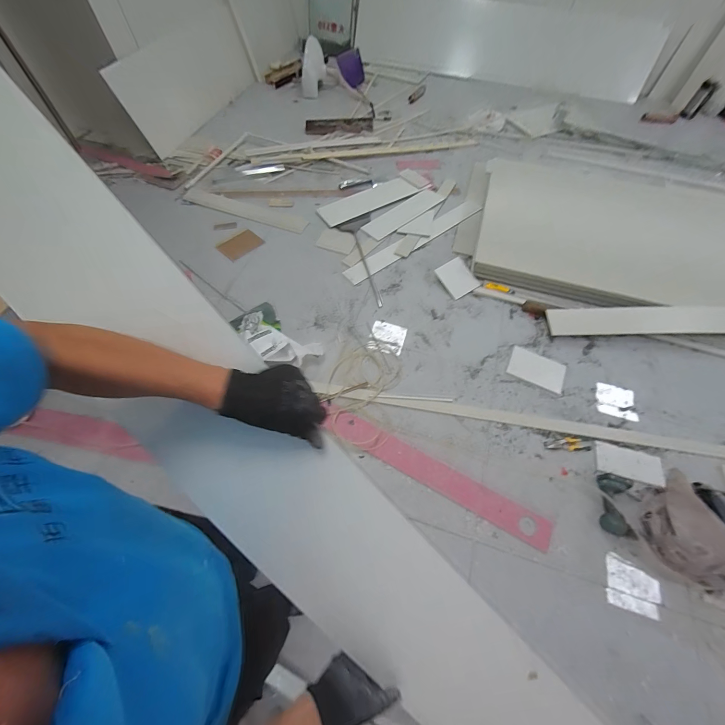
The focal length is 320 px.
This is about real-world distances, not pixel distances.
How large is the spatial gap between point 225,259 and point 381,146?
1.36 meters

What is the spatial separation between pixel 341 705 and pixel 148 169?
2.52 meters

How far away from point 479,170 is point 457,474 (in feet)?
6.20

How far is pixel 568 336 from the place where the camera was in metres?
1.54

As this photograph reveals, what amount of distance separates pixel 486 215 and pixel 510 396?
1129mm

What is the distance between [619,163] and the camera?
1874mm

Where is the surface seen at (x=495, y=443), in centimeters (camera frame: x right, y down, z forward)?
(57.1, 34.9, 135.5)

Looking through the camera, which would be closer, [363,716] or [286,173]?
[363,716]

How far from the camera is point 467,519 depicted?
1219mm

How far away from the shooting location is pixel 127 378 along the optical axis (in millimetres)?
340

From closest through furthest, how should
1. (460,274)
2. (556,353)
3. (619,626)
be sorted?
(619,626) < (556,353) < (460,274)

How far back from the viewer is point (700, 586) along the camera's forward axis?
3.377 feet

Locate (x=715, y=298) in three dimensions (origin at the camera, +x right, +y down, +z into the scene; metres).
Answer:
(1.539, -0.279, 1.378)

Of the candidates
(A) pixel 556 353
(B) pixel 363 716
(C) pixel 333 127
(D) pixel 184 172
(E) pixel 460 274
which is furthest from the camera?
(C) pixel 333 127

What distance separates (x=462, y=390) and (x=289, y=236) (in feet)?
4.33

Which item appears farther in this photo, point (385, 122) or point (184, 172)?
point (385, 122)

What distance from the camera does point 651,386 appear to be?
55.41 inches

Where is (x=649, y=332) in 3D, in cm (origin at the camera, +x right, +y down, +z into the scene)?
(129.9, -13.6, 143.2)

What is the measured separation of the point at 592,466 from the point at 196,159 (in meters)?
2.67

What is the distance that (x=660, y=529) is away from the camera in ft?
3.48

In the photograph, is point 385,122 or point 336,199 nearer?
point 336,199

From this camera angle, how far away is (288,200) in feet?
6.60

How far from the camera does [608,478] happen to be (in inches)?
47.58
